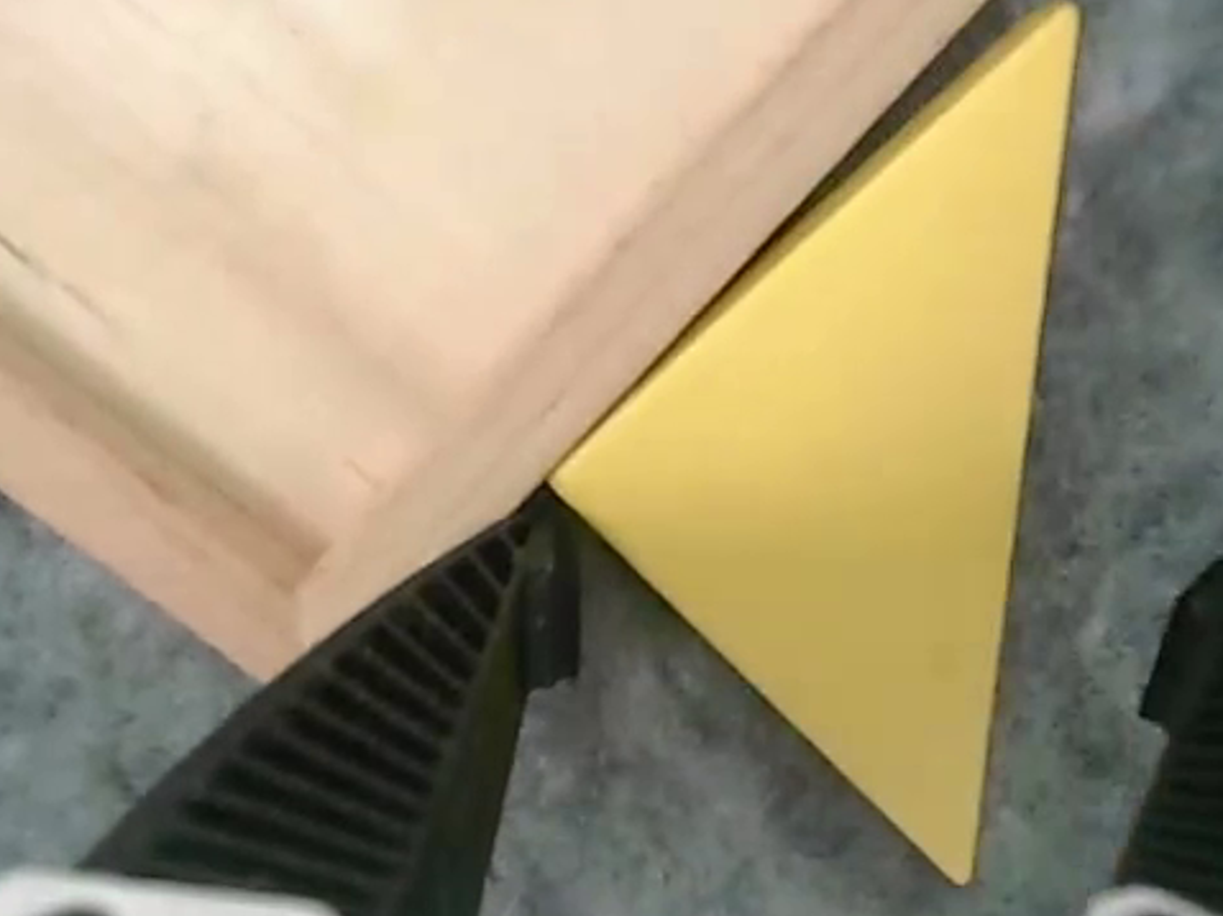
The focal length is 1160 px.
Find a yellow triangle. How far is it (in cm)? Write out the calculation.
Pixel: (809, 472)
Edge pixels: (631, 396), (1024, 445)
Span in the image = sqrt((1024 - 631)^2 + (445 - 396)^2) = 396 px
True span ≈ 4.6 cm
Distance from the camera = focal length * true span / span in the image = 1160 * 4.6 / 396 = 13.5 cm
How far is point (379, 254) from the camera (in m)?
0.131
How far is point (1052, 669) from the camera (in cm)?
15.0
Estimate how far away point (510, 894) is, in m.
0.148
